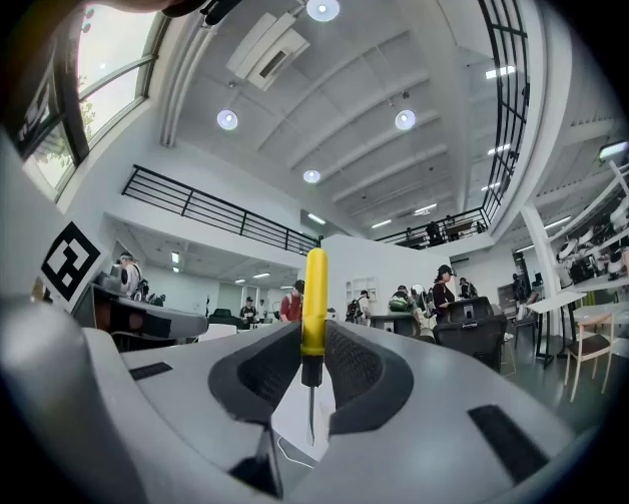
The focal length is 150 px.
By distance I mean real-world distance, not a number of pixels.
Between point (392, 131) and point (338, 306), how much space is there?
17.850 feet

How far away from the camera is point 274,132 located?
3.813m

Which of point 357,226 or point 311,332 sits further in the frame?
point 357,226

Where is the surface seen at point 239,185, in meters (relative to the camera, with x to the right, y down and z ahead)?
(-2.203, -1.942, 4.022)

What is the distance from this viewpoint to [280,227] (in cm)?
467.2

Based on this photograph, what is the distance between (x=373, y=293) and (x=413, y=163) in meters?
4.549

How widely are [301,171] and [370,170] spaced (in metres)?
2.496

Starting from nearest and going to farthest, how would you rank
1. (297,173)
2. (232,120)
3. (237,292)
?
(232,120) < (297,173) < (237,292)

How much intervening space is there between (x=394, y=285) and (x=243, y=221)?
4173 mm

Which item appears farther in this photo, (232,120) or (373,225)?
(373,225)

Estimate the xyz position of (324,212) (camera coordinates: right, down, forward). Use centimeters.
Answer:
(37.9, -156.5, 596.0)

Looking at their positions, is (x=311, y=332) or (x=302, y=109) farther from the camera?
(x=302, y=109)

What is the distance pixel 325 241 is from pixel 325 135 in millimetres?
3472

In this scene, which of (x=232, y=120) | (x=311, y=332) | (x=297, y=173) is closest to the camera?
(x=311, y=332)

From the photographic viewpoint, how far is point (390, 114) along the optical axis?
3111mm

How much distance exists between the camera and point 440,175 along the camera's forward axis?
174.85 inches

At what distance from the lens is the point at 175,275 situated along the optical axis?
5.322m

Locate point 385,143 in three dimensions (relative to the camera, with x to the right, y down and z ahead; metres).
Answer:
(2.236, -3.439, 3.959)

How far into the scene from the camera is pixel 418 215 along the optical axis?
5.931 meters

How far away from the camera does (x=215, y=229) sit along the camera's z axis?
325.3 cm

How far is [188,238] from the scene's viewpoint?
2830 millimetres

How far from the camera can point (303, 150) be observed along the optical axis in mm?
4379

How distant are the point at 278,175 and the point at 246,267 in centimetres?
329.3
